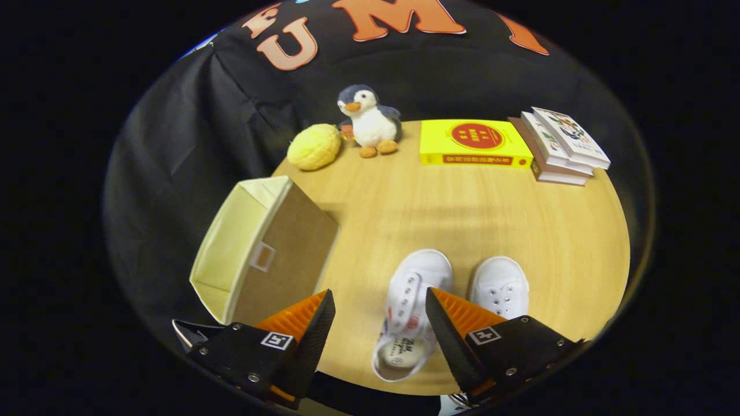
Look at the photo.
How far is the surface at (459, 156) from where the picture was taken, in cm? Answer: 35.8 centimetres, roughly.
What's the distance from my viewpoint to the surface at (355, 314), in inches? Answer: I'd say 10.5 inches.
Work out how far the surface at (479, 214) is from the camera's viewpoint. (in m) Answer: 0.301 metres from the camera.
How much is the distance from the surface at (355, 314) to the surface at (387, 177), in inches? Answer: Estimated: 13.0 inches.
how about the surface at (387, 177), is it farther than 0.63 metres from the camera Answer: no
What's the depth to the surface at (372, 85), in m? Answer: The camera is 0.523 metres from the surface at (372, 85).
